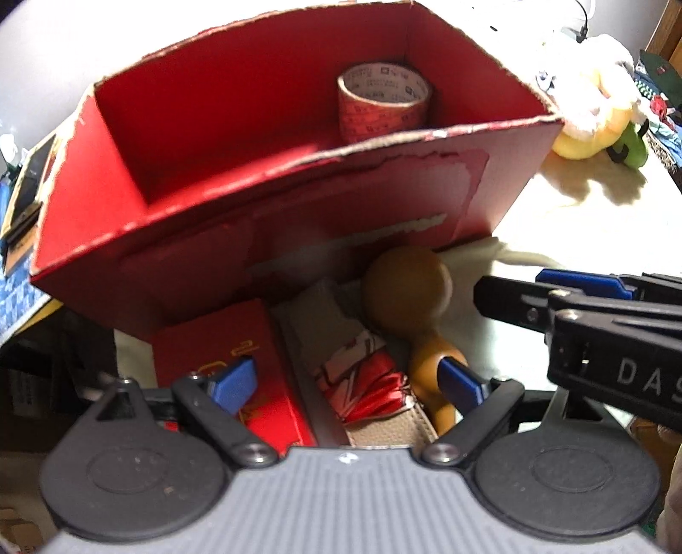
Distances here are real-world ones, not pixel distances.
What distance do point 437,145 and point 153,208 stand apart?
0.26 metres

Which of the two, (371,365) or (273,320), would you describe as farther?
(273,320)

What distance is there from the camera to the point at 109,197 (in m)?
0.19

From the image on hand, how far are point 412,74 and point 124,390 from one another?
318mm

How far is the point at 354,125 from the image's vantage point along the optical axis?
254 millimetres

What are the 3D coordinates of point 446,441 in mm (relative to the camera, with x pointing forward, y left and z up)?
(63, -22, -36)

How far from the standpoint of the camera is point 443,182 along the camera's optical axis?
5.94 inches

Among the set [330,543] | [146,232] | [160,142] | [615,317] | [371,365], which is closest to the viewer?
[330,543]

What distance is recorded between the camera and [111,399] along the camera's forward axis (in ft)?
0.24

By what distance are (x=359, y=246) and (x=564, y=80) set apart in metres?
0.28

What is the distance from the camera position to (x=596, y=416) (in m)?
0.06

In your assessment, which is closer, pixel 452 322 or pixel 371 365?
pixel 371 365

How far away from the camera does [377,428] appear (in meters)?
0.17

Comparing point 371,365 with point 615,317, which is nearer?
point 615,317

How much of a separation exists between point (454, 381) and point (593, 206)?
0.30m

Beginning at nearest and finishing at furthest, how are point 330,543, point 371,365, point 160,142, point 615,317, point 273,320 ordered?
point 330,543 → point 615,317 → point 371,365 → point 273,320 → point 160,142

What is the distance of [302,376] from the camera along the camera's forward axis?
0.20 metres

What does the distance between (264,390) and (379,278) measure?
9.1cm

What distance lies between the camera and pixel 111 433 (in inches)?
2.03

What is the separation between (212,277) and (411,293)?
109mm

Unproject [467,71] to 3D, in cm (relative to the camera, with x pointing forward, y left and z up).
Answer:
(18.6, -8.7, 15.8)

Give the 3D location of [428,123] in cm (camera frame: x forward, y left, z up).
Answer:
(26.8, -7.3, 15.1)

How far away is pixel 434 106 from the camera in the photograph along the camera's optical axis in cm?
25.0
